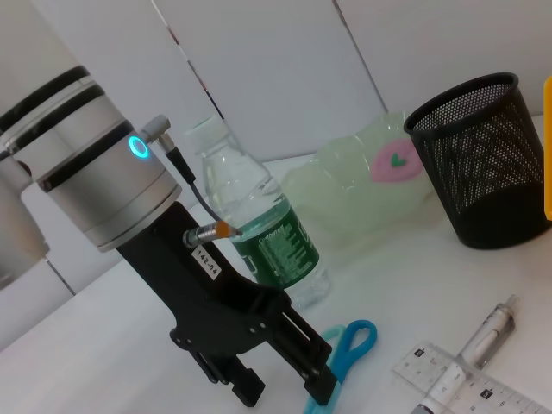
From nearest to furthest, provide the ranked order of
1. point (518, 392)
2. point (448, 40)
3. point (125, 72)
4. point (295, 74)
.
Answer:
point (518, 392)
point (448, 40)
point (295, 74)
point (125, 72)

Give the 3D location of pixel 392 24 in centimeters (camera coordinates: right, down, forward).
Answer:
(12.8, -21.3, 60.9)

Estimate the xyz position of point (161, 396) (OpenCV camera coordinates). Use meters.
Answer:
(-0.100, 0.157, 0.439)

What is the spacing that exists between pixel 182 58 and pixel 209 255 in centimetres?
75.0

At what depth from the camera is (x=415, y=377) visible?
11.59 inches

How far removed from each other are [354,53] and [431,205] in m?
0.27

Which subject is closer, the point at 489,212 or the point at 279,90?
the point at 489,212

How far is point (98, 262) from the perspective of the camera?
901 millimetres

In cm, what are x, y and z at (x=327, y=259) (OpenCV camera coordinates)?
(4.4, 4.9, 50.6)

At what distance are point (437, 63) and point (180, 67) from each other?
525 mm

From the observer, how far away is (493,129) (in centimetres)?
34.2

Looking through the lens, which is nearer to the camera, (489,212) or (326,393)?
(326,393)

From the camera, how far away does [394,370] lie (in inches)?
11.99

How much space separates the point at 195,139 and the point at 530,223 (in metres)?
0.25

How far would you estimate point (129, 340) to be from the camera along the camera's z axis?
0.58 metres

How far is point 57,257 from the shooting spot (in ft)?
2.84

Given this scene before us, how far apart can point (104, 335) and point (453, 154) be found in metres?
0.47

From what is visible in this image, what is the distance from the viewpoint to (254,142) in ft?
3.21

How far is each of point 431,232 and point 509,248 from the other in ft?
0.27

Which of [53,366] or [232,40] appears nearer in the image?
[53,366]

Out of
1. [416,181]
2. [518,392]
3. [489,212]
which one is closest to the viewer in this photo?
[518,392]

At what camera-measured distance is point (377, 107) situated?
704 millimetres

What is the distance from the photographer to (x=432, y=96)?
62.9 centimetres
